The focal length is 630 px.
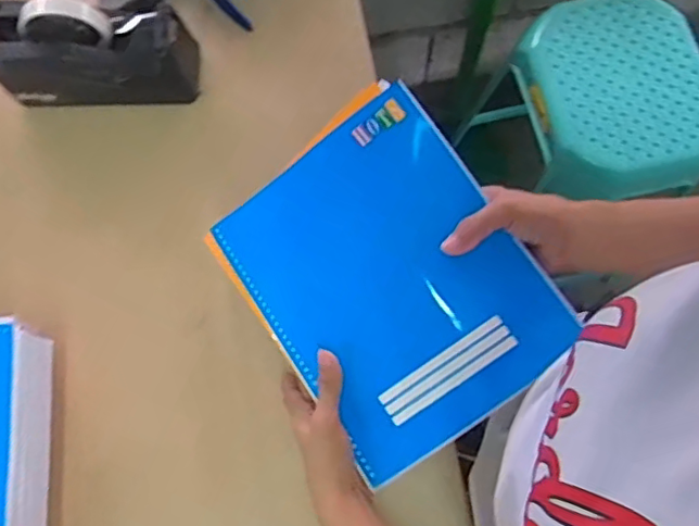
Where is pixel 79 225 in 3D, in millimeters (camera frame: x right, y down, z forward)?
(-314, -44, 737)

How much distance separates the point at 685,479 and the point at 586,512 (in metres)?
0.043

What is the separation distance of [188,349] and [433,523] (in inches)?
12.27

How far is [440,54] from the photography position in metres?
1.572

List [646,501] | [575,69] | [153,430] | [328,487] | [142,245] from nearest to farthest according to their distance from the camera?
[646,501], [328,487], [153,430], [142,245], [575,69]

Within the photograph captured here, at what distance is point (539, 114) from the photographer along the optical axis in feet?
3.451

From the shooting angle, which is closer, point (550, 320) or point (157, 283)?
point (550, 320)

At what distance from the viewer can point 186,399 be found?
2.186 feet

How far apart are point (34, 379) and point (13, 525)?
0.391 feet

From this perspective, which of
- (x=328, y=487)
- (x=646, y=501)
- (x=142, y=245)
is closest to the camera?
(x=646, y=501)

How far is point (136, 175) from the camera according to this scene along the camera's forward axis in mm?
759

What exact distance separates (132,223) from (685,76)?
0.928 metres

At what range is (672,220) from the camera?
46.5 cm

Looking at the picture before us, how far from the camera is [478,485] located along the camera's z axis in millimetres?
517

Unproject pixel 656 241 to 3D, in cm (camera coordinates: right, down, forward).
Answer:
(22.7, -1.6, 46.9)

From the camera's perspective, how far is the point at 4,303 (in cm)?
69.6

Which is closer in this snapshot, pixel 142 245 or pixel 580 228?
pixel 580 228

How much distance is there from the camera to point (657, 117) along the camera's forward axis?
41.07 inches

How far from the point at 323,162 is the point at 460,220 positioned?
4.73 inches

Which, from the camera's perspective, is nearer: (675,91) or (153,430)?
(153,430)

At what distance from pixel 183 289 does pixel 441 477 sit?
340 mm

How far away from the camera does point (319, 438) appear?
0.491 meters

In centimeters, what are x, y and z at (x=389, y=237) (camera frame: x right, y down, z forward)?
(3.2, -2.1, 51.4)
